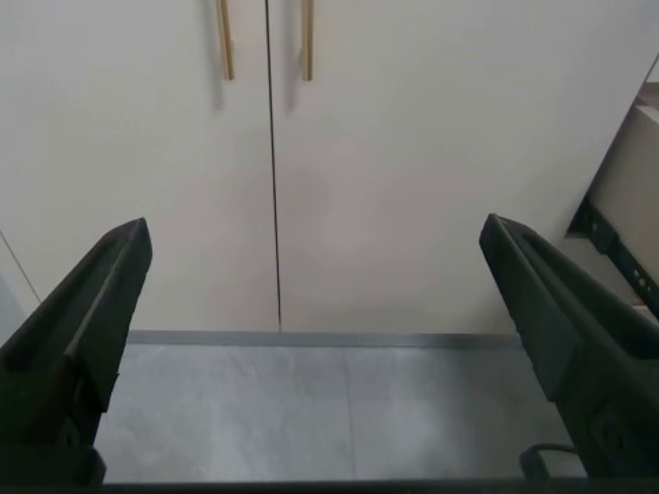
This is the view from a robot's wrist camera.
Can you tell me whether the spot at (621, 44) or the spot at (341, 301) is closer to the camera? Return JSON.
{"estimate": "spot at (621, 44)"}
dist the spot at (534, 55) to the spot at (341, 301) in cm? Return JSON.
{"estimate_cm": 45.6}
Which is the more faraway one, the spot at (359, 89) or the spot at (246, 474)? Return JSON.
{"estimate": "spot at (246, 474)"}
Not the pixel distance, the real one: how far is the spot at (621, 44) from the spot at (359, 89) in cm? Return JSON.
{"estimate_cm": 28.5}
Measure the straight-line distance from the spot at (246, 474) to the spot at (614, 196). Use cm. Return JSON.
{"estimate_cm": 69.7}
